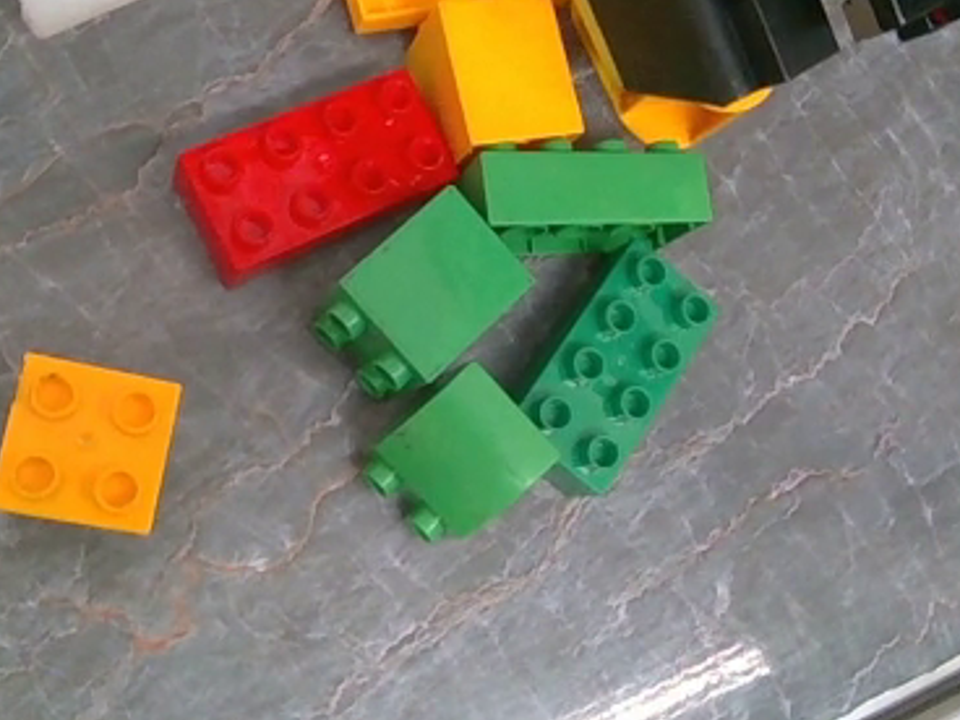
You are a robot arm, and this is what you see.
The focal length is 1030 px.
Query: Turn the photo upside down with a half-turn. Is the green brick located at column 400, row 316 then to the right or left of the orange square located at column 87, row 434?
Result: left
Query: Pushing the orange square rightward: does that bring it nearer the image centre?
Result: yes
